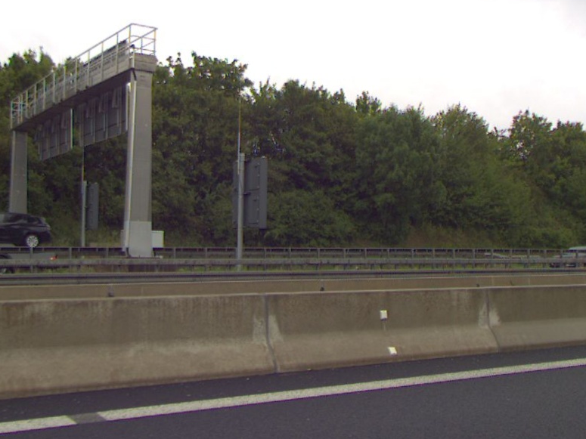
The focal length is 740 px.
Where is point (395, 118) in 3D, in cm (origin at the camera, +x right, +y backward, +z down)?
(743, -5624, -721)

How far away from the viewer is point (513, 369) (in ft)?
27.4

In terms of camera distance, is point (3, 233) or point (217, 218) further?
point (217, 218)

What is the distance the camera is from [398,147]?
182ft

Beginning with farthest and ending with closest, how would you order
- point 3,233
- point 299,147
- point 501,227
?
point 501,227
point 299,147
point 3,233

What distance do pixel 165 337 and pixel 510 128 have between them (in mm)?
74880

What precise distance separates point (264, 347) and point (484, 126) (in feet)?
255

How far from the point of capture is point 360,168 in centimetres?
5847

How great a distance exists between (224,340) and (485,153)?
6271 centimetres

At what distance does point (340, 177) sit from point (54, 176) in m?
22.4

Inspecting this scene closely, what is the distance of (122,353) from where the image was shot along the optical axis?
23.0 ft

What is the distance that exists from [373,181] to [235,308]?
49.1 m

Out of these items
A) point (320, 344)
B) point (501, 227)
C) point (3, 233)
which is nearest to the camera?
point (320, 344)

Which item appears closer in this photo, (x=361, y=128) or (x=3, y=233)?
(x=3, y=233)

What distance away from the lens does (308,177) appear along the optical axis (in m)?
55.4

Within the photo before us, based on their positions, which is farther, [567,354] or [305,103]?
[305,103]

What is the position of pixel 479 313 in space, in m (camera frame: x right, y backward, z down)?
(2.43, -10.06, 1.20)

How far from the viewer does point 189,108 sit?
51569 mm

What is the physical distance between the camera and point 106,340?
7002mm

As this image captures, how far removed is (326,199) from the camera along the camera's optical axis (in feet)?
180

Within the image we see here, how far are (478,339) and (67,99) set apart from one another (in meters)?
26.1

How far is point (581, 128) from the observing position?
83052 mm

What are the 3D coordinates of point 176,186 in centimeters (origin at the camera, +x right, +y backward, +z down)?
(-767, -4827, -208)
